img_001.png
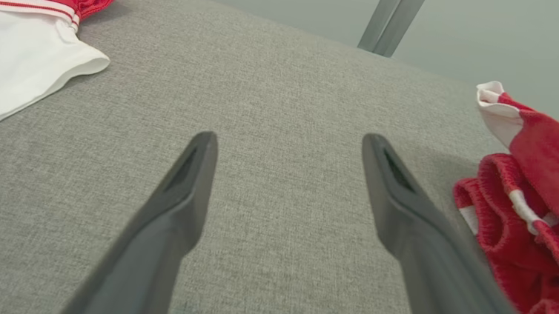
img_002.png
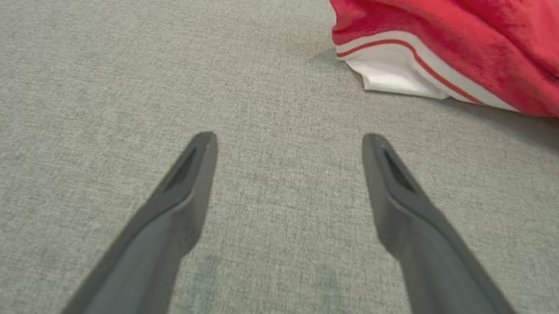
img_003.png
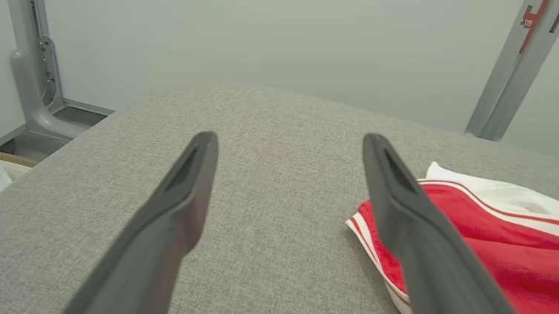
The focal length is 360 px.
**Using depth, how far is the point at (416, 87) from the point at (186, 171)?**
69.9 cm.

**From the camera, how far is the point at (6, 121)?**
73.5 cm.

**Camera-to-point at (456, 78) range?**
68.1 cm.

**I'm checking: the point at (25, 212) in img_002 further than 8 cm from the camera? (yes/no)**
Yes.

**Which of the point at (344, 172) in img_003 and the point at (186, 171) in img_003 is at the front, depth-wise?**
The point at (186, 171) in img_003.

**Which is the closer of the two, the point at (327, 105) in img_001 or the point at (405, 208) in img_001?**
The point at (405, 208) in img_001.

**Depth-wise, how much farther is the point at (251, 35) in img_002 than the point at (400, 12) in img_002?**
3.7 cm.

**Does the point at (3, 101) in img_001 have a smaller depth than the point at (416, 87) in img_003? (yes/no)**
Yes.

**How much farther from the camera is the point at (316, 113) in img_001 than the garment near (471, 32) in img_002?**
8.2 cm.

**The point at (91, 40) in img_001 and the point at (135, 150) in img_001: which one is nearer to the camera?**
The point at (135, 150) in img_001.

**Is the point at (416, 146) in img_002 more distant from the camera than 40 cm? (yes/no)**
No.

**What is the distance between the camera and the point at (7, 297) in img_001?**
14.7 cm.

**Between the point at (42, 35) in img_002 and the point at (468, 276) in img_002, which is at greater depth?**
The point at (42, 35) in img_002.

